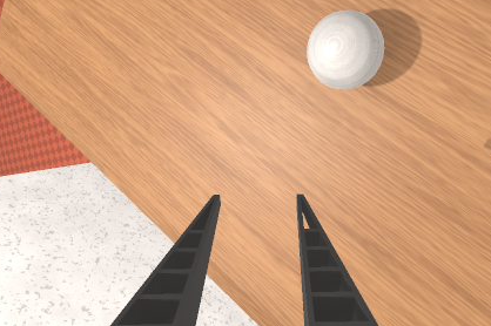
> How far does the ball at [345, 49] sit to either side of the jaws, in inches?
I'd say 2.1 in to the right.
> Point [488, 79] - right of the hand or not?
yep
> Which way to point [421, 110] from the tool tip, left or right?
From what I can see, right.
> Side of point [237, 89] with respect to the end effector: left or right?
The answer is left.
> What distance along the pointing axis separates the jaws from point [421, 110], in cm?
Around 12.9 cm to go.
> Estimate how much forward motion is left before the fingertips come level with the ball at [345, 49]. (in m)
0.114 m forward.
